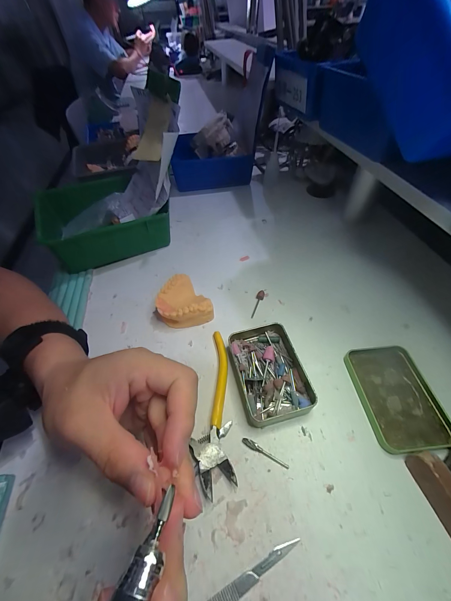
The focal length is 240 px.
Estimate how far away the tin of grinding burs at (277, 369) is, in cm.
25.4
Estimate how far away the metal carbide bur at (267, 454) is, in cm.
21.5
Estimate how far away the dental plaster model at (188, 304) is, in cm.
30.5
